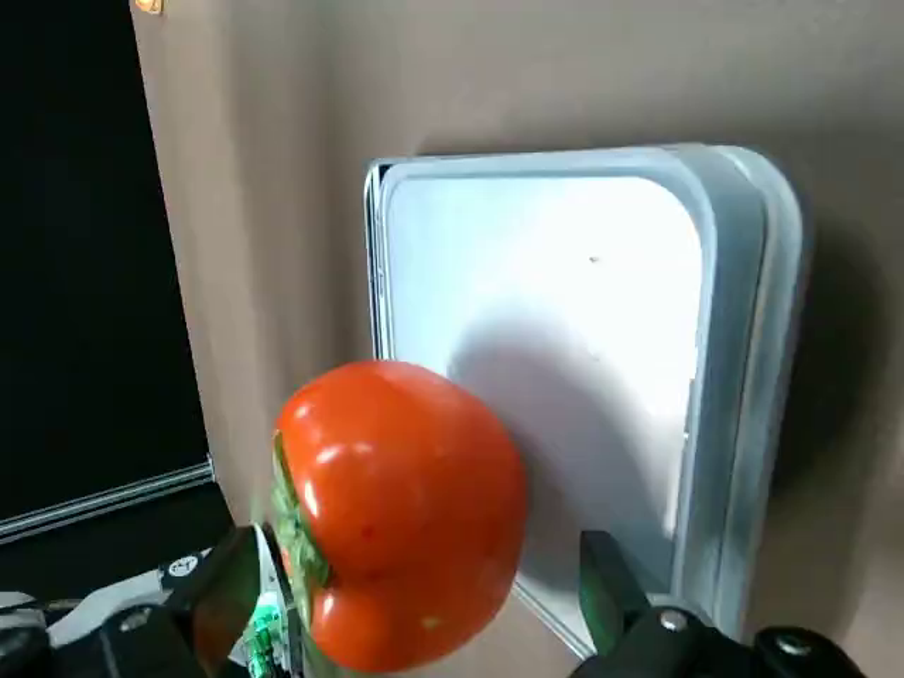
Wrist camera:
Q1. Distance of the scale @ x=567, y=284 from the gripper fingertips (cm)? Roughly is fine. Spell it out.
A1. eight centimetres

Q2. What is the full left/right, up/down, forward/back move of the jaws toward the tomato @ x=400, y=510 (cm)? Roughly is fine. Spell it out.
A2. zero centimetres to the left, one centimetre up, two centimetres back

